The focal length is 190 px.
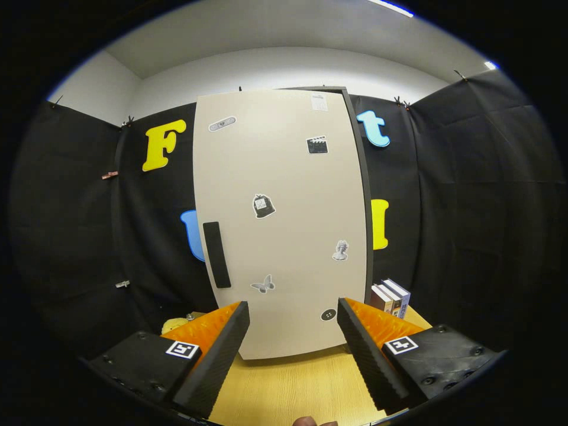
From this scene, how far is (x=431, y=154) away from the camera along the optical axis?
83.5 cm

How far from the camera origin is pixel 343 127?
0.352 metres

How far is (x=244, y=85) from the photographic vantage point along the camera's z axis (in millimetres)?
907

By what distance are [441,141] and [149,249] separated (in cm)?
165.1

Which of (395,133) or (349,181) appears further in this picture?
(395,133)

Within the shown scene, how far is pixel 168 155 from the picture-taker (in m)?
0.775

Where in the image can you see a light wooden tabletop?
(293, 387)

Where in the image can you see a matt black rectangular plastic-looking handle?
(217, 254)

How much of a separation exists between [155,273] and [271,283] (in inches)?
31.32

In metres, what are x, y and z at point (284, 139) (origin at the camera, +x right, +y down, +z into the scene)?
(0.001, -0.152, 0.329)

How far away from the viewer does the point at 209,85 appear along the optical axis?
88.1 centimetres

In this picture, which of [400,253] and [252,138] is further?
[400,253]

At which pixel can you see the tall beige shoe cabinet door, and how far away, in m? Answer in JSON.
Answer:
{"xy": [286, 236], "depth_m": 0.331}

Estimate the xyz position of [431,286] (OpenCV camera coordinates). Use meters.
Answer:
(0.896, 0.501, 0.844)

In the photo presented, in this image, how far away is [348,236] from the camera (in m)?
0.352

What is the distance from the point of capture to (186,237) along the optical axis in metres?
0.788

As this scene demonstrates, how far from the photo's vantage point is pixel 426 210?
36.55 inches

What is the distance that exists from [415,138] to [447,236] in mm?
713

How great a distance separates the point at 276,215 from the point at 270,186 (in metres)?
0.056

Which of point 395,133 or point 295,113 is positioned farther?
point 395,133
